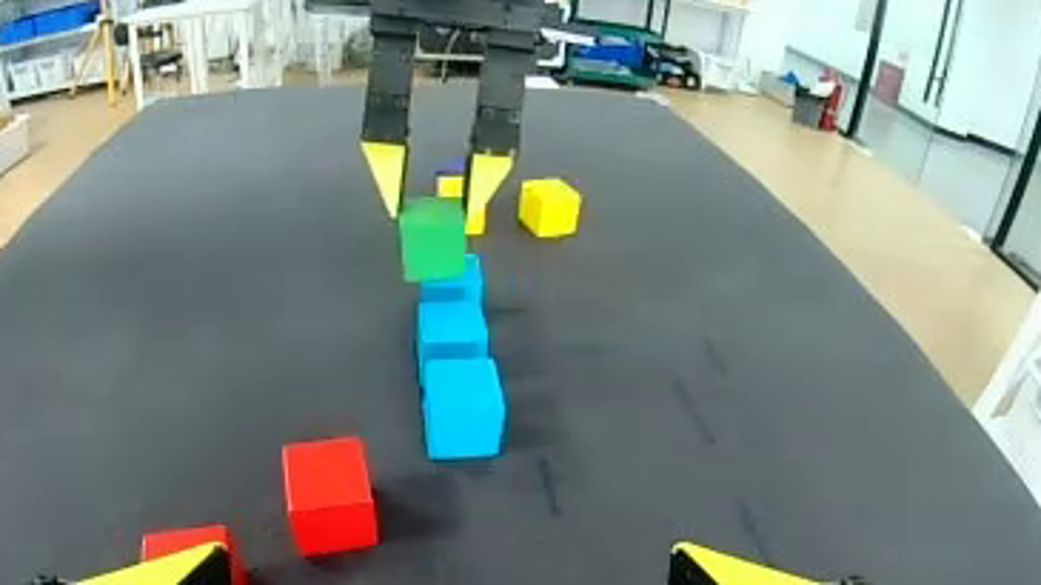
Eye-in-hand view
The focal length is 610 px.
Suppose both were swapped for identical balls at the same spots. Which ball would appear larger, the yellow cube at pixel x=551, y=204 or the red cube at pixel x=323, y=475?
=> The red cube
Suppose the lens is sharp at the distance of the green cube at pixel x=432, y=226. Is the yellow cube at pixel x=551, y=204 blurry from being in front of the focus or behind the focus?
=> Behind the focus
Which way should the gripper drift, right or left, to bump into the red cube at pixel x=323, y=475?
=> Left
